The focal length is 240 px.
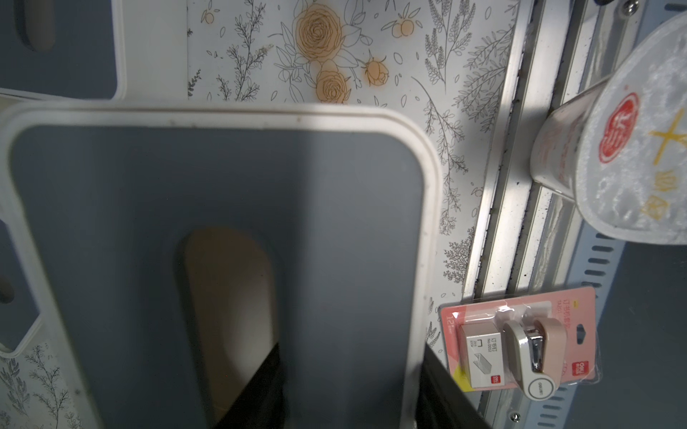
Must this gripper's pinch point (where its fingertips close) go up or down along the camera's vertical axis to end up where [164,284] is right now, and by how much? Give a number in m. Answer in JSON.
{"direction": "up", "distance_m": 0.031}

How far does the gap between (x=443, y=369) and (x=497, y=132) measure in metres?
0.195

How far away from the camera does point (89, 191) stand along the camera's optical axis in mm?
63

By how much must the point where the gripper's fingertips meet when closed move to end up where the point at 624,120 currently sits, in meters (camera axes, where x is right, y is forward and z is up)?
(0.130, 0.017, 0.091)

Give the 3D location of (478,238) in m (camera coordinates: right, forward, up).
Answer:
(0.121, 0.223, -0.023)

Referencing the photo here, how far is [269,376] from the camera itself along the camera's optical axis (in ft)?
0.224

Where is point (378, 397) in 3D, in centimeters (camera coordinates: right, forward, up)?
(1.0, 7.9, -5.7)

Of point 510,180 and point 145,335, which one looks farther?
point 510,180

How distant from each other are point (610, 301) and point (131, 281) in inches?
13.69

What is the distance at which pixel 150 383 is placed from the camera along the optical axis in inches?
3.19

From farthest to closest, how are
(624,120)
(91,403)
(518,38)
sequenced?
(518,38) → (624,120) → (91,403)

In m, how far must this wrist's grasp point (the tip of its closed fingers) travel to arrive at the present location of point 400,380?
0.024

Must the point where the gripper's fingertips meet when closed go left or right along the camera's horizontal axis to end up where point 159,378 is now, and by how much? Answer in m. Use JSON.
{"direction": "left", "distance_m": 0.062}

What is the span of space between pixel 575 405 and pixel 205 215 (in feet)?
1.243

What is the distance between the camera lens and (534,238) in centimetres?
22.0

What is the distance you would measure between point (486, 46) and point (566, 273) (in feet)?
0.654

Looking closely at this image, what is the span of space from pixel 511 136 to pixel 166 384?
0.259m

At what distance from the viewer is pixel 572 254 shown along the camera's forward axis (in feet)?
0.711

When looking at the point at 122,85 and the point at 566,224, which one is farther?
the point at 566,224

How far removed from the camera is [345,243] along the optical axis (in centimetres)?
6.5

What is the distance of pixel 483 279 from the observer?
23.2 centimetres

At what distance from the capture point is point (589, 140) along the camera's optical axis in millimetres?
115

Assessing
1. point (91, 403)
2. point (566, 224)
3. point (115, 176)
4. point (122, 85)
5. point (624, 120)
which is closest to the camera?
point (115, 176)

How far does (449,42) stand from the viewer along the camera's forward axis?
0.191 m

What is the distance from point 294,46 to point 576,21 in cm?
21.8

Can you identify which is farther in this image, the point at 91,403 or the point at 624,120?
the point at 624,120

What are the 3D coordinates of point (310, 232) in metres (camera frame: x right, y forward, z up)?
(-0.010, 0.064, -0.005)
